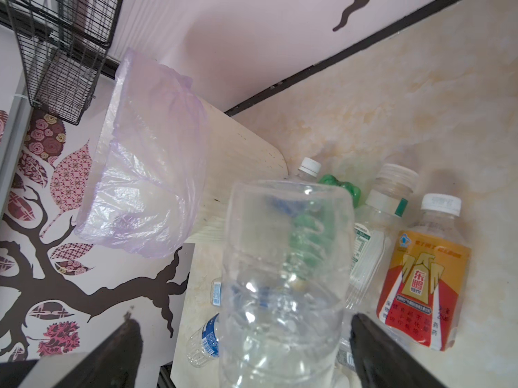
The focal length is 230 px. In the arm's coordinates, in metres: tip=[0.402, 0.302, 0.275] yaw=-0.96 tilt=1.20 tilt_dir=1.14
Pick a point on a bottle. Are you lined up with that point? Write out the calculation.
Bottle: pixel (418, 307)
Where the gripper would land if lowered straight down: (418, 322)
Gap right in the image ≈ 0.004 m
Gap up in the image ≈ 0.011 m
Image right, in the arm's axes = (cos(yaw), sin(yaw)) = (cos(-0.96), sin(-0.96)) = (0.574, -0.819)
Image up, in the arm's axes = (-sin(yaw), cos(yaw)) = (0.819, 0.574)
Move = gap right × image right + gap up × image up = 0.004 × (0.574, -0.819) + 0.011 × (0.819, 0.574) = (0.011, 0.003) m
New position = tip + move = (0.402, 0.302) + (0.011, 0.003) = (0.413, 0.305) m
Distance to move = √(0.011² + 0.003²) = 0.011 m
Lined up (within 0.02 m)? 0.011 < 0.02, so yes
